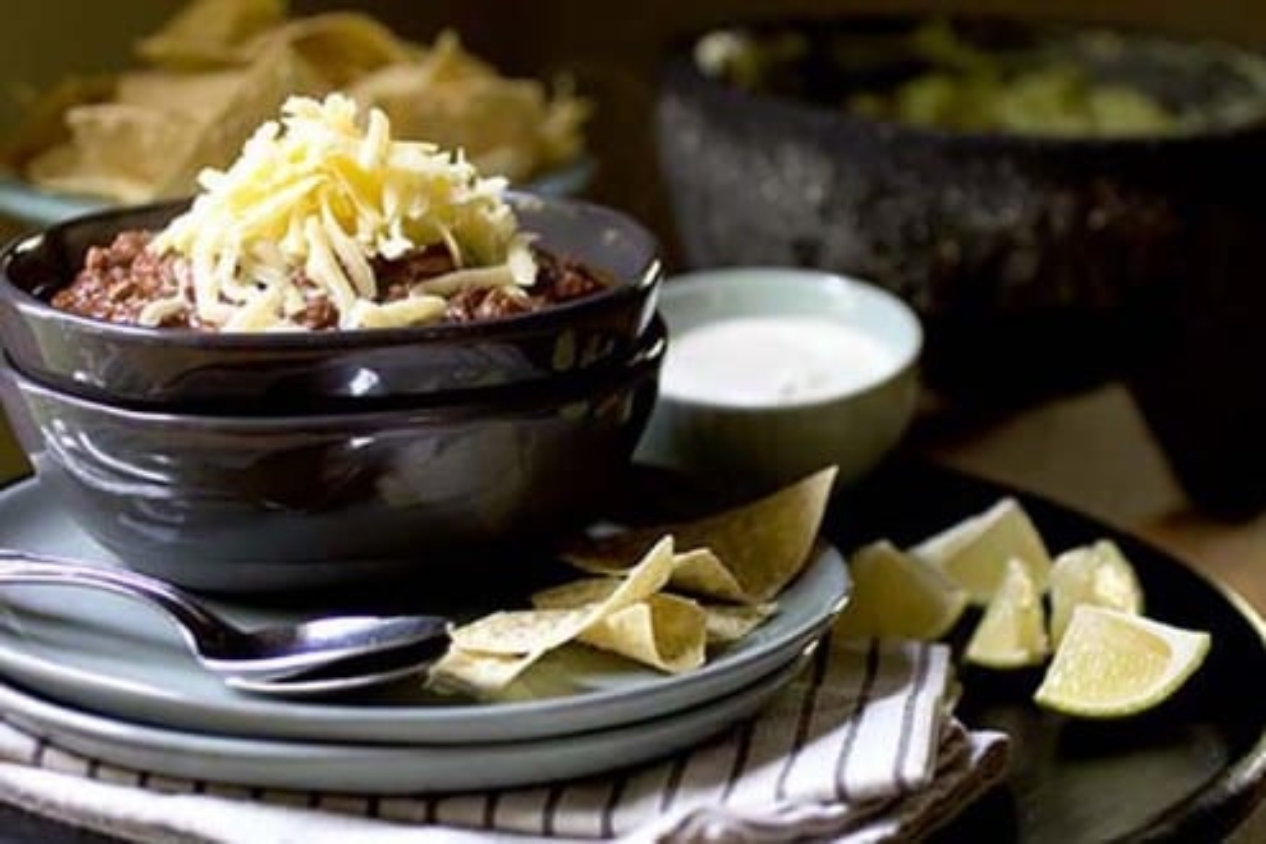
From the camera's point of view, which is nearer: the grated white cheese or the bowl rim at (796, 277)? Answer: The grated white cheese
How long is the bowl rim at (796, 277)? Give it in cm. Answer: 7.4 centimetres
Give me a length estimate for the grated white cheese. Give it in cm. Answer: 8.0 centimetres
Can u tell how long the beef chili is
Give it in cm. Answer: 12.1 centimetres
Give an estimate of the distance between the lime wedge at (1118, 663) and the tortilla chip at (732, 538). Give it in cm. Answer: 9.4 centimetres
What's the depth of the tortilla chip at (732, 538) in this frame? Give it in cm. Answer: 88.1 centimetres
